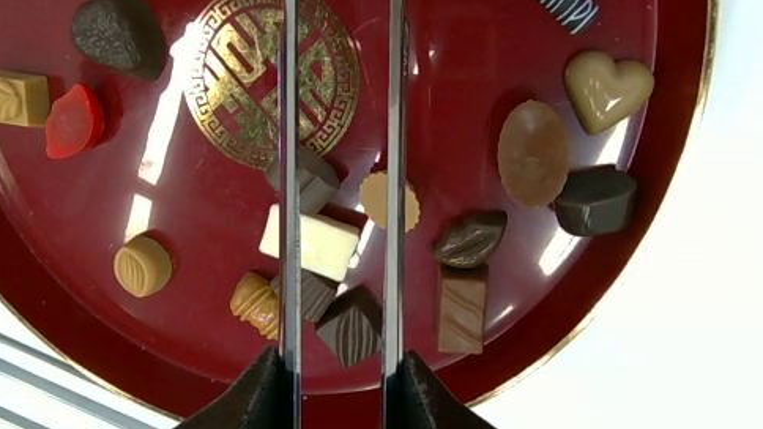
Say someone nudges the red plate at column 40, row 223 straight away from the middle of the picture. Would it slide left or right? Left
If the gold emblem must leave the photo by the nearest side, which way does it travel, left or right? Left
